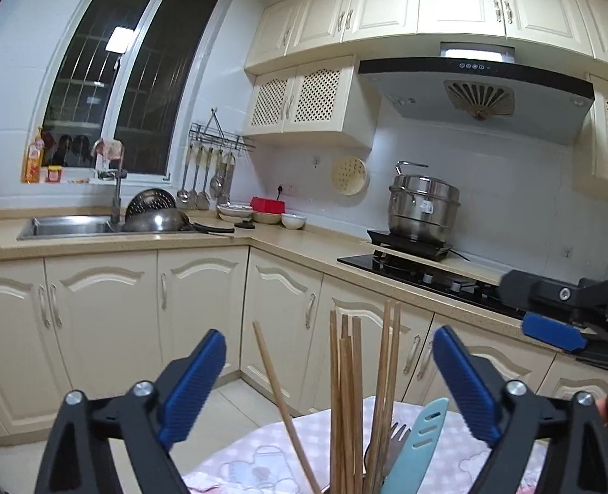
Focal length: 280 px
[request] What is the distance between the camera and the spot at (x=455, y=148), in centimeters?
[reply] I'd estimate 114.6 centimeters.
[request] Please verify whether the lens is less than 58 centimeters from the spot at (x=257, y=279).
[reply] No
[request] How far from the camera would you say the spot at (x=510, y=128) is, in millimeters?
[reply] Depth: 943 millimeters.
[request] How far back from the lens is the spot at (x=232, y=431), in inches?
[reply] It's about 38.9 inches away.
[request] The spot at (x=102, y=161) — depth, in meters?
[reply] 0.959 meters from the camera.
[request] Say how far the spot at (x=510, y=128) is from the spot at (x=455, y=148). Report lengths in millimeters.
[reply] Around 316 millimeters.
